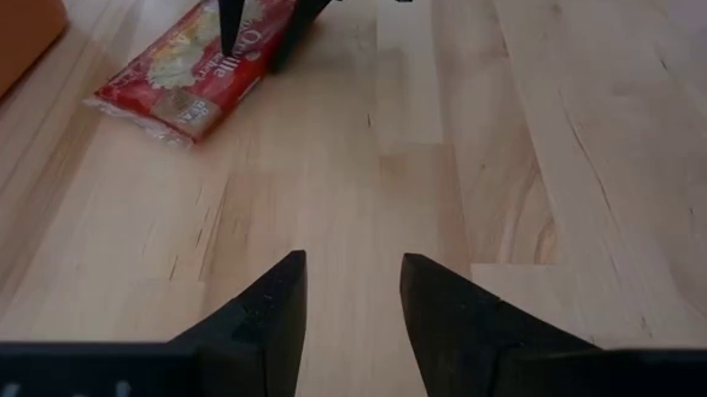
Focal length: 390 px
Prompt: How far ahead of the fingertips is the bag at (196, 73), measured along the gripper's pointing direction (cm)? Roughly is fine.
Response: approx. 20 cm

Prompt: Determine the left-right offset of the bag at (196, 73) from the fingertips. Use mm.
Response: 104 mm to the left

